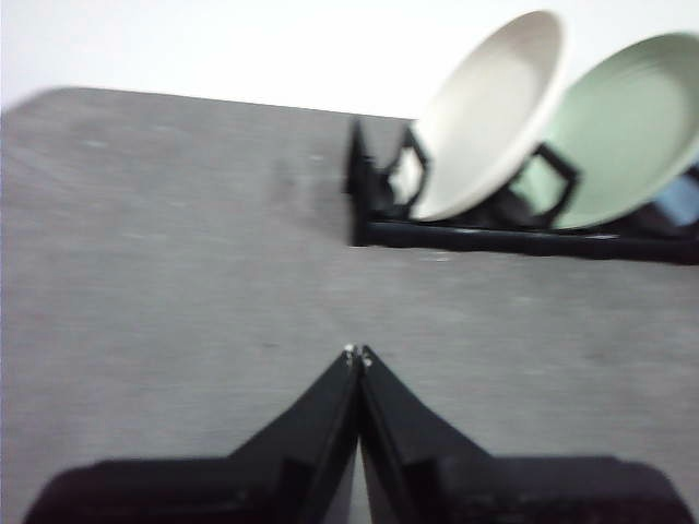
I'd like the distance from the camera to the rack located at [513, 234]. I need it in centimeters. 45.0cm
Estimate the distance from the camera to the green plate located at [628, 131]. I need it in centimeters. 45.9cm
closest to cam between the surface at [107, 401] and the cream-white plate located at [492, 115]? the surface at [107, 401]
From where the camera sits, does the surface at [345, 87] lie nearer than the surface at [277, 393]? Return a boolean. false
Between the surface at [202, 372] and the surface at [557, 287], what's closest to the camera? the surface at [202, 372]
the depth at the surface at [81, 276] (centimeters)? 34.3cm
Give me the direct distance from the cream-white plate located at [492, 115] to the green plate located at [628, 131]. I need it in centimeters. 12.9cm
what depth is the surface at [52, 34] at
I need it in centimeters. 65.5cm
